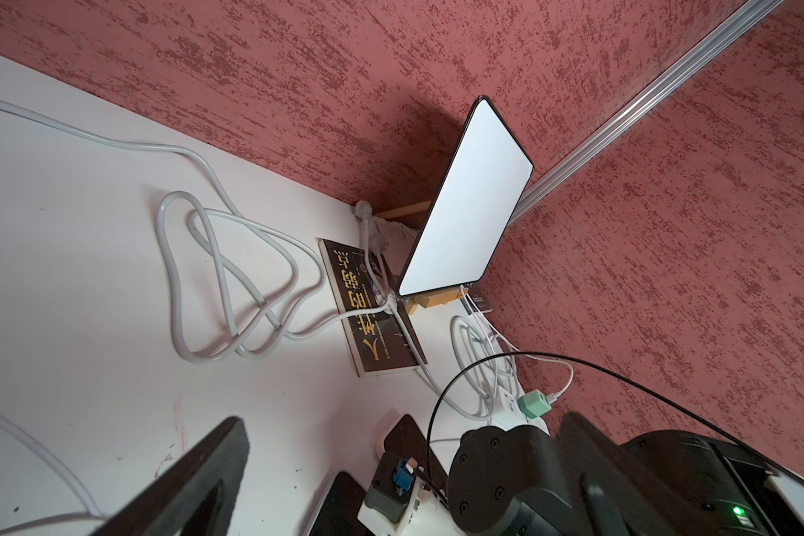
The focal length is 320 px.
Q: How far must the end effector move forward until its tips are level with the book located at (379, 346) in millimetres?
A: 284 millimeters
Q: How far do I shift left or right to line up with the book located at (379, 346) in millimetres?
A: 33 millimeters left
